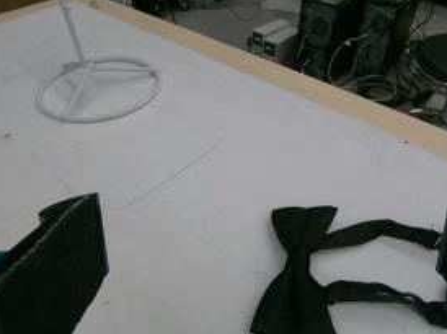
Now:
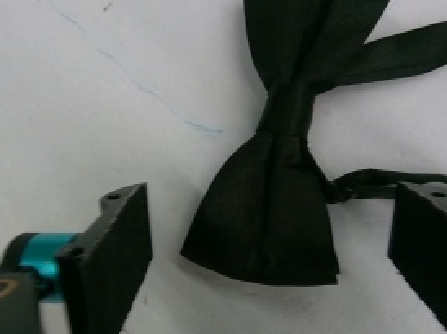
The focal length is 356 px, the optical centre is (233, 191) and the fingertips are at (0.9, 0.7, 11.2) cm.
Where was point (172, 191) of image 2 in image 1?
[240, 302]
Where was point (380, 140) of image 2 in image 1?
[347, 275]
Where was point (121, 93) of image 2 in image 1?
[212, 257]
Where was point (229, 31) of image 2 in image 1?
[265, 229]
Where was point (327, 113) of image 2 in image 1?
[317, 263]
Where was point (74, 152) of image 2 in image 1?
[187, 284]
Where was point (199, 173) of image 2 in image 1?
[255, 293]
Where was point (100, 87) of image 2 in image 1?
[201, 254]
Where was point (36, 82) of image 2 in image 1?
[169, 252]
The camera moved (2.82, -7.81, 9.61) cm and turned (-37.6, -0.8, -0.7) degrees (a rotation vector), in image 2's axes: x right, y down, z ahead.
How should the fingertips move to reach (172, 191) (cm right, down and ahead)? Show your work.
Same point in image 1: (240, 302)
Lens distortion: small
Without the rotation = (240, 302) rotated by (37.6, 0.8, 0.7) degrees = (245, 60)
Disparity in y = 60 - 191 = -131 px
Pixels from centre = 60 - 191 = -131 px
Depth = (focal length · move down - pixels from centre · move ahead) / disparity = (356 · (-7.81) - (-131) · 9.61) / (-131) = (-2780.36 - (-1258.91)) / (-131) = -1521.45 / (-131) = 11.6 cm
Right of the camera = (x - centre x) · depth / focal length = (172 - 233) · 11.6 / 356 = -2.0 cm
Down from the camera = (y - centre y) · depth / focal length = (191 - 191) · 11.6 / 356 = 0.0 cm
Offset = (right, down, depth) - fingertips = (-2.0, 0.0, 11.6) - (0.9, 0.7, 11.2) = (-2.9, -0.7, 0.4) cm
If I closed now, would that point be between the fingertips? maybe
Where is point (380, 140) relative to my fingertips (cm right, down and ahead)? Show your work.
Same point in image 1: (347, 275)
Lens distortion: small
Without the rotation = (347, 275) rotated by (37.6, 0.8, 0.7) degrees = (361, 32)
Disparity in y = 32 - 140 = -108 px
Pixels from centre = 32 - 191 = -159 px
Depth = (focal length · move down - pixels from centre · move ahead) / disparity = (356 · (-7.81) - (-159) · 9.61) / (-108) = (-2780.36 - (-1527.99)) / (-108) = -1252.37 / (-108) = 11.6 cm
Right of the camera = (x - centre x) · depth / focal length = (380 - 233) · 11.6 / 356 = 4.8 cm
Down from the camera = (y - centre y) · depth / focal length = (140 - 191) · 11.6 / 356 = -1.7 cm
Offset = (right, down, depth) - fingertips = (4.8, -1.7, 11.6) - (0.9, 0.7, 11.2) = (3.9, -2.4, 0.4) cm
If I closed now, would that point be between the fingertips? no
